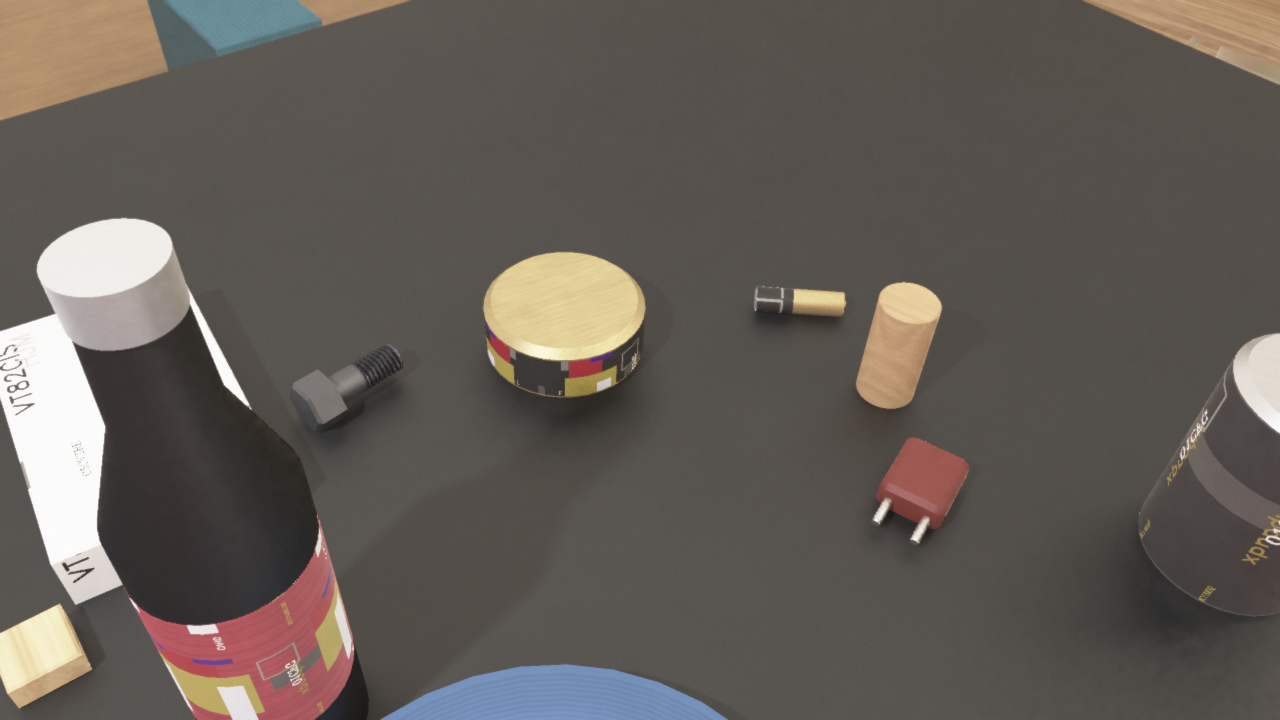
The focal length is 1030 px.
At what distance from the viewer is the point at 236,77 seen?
2.476 feet

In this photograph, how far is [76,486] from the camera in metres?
0.45

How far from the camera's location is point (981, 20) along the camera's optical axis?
2.864 feet

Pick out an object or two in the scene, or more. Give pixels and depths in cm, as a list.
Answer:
- plug (921,486): 48.4 cm
- bottle (200,494): 28.3 cm

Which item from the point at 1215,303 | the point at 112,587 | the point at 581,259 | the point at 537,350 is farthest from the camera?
the point at 1215,303

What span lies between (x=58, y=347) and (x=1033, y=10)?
0.79 meters

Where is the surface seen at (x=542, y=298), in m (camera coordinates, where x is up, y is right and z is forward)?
(0.032, -0.051, 0.541)

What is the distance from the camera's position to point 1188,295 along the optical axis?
2.038 ft

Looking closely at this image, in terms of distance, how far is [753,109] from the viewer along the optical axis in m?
0.75

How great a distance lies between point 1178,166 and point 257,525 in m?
0.67

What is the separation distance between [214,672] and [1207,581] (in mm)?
403

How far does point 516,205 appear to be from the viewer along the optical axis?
0.66m

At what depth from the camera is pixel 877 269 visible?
0.63 metres

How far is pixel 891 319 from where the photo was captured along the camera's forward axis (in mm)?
504

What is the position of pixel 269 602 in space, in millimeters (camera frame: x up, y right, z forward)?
(-74, -112, 314)

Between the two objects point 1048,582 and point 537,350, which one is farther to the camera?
point 537,350

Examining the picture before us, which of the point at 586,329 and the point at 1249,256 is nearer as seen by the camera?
the point at 586,329

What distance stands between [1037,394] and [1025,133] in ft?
0.89
